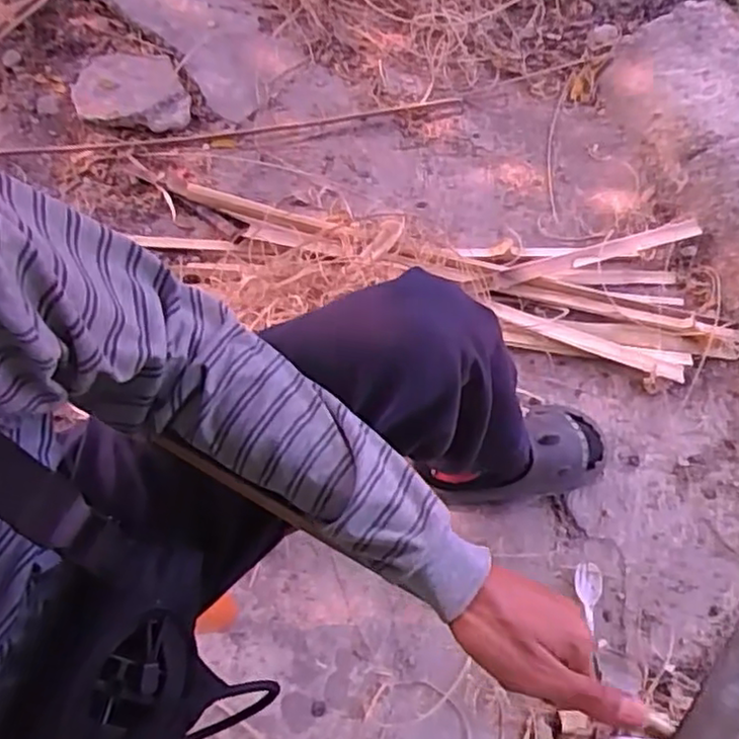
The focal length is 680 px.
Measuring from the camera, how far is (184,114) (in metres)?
1.331

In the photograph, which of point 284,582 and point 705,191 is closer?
point 284,582

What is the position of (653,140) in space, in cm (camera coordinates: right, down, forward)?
(52.6, -42.5, 125.4)

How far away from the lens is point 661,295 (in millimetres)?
1140

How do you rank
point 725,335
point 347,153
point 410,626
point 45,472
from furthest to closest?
1. point 347,153
2. point 725,335
3. point 410,626
4. point 45,472

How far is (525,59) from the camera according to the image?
4.605ft

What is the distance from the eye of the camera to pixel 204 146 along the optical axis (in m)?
1.292

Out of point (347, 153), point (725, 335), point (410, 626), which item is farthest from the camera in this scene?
point (347, 153)

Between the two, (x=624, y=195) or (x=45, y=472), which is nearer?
(x=45, y=472)

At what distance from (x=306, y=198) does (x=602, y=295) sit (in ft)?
1.799

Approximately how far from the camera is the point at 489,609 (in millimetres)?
421

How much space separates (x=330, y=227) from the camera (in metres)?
1.153

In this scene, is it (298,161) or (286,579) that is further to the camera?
(298,161)

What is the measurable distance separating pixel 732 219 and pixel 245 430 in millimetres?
1012

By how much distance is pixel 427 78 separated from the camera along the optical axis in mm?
1372

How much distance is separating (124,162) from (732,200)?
3.584ft

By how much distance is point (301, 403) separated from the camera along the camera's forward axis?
0.476m

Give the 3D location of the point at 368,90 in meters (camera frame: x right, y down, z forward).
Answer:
(-0.001, -0.562, 1.364)

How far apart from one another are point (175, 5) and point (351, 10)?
0.370 meters

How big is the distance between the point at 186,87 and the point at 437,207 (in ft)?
1.852

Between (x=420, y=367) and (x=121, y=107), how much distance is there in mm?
1065

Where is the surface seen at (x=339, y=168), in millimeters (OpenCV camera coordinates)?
(-57, -384, 1292)

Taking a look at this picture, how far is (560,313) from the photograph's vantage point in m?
1.102
